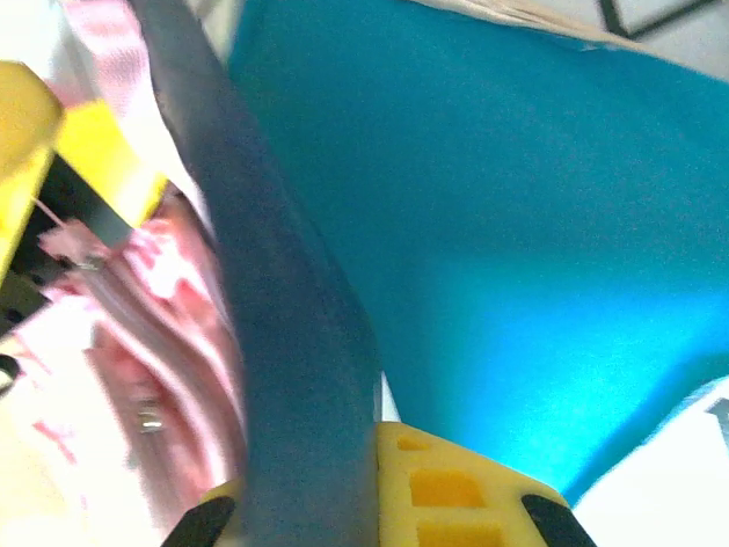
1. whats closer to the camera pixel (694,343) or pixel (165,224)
Pixel (694,343)
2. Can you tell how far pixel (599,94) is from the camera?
Approximately 120 mm
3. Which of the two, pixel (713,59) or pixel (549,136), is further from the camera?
Pixel (549,136)
